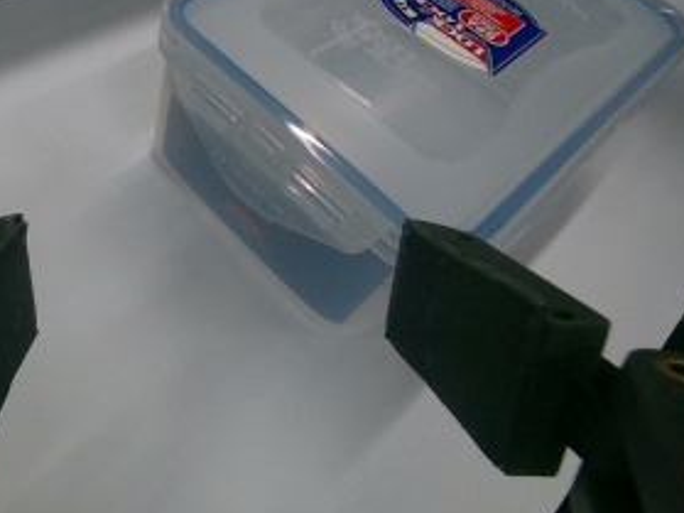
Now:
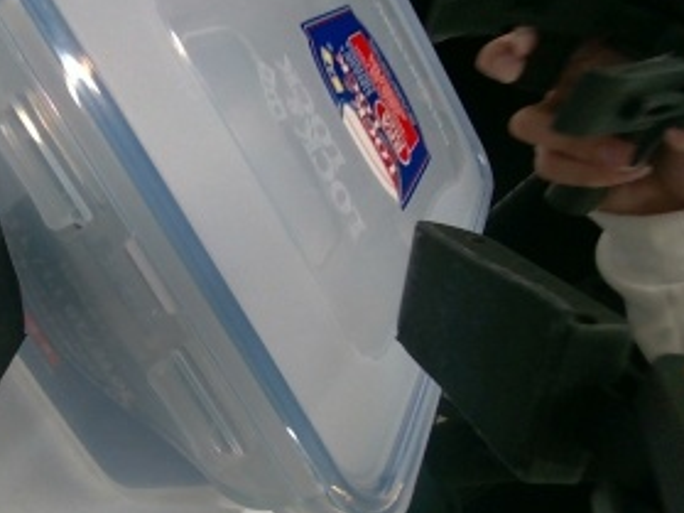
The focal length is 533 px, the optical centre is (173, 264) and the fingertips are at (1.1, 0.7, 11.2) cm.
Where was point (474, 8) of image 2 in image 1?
out of view
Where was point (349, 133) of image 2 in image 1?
[423, 39]
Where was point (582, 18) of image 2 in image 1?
out of view
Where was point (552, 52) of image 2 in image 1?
out of view
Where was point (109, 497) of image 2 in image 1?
[321, 333]
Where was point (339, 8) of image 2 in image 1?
out of view
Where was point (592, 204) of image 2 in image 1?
out of view
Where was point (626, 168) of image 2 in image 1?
out of view
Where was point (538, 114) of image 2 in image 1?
out of view
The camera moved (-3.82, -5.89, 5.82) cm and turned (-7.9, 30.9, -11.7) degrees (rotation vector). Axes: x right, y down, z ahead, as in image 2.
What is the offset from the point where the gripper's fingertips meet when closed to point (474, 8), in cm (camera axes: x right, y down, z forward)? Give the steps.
In image 1: out of view, so can't triangulate
Estimated depth: about 23.3 cm
Right of the camera: about 13.3 cm
Down from the camera: about -11.3 cm
Offset = (right, down, depth) - fingertips = (13.3, -11.3, 23.3) - (1.1, 0.7, 11.2) = (12.2, -12.0, 12.1) cm
If I closed now, would that point be between the fingertips? no
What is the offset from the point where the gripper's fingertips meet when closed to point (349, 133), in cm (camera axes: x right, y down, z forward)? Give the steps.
In image 1: (423, 39)
Lens distortion: small
Corrected for the turn = (423, 39) rotated by (7.9, -30.9, 11.7) degrees = (171, 3)
Disparity in x = 171 - 349 = -178 px
Pixels from centre = 171 - 173 = -2 px
Depth = (focal length * move right - pixels from centre * move ahead) / disparity = (533 * (-3.82) - (-2) * 5.82) / (-178) = (-2036.06 - (-11.64)) / (-178) = -2024.42 / (-178) = 11.4 cm
Right of the camera = (x - centre x) * depth / focal length = (349 - 173) * 11.4 / 533 = 3.8 cm
Down from the camera = (y - centre y) * depth / focal length = (133 - 264) * 11.4 / 533 = -2.8 cm
Offset = (right, down, depth) - fingertips = (3.8, -2.8, 11.4) - (1.1, 0.7, 11.2) = (2.7, -3.5, 0.2) cm
If I closed now, would that point be between the fingertips? no
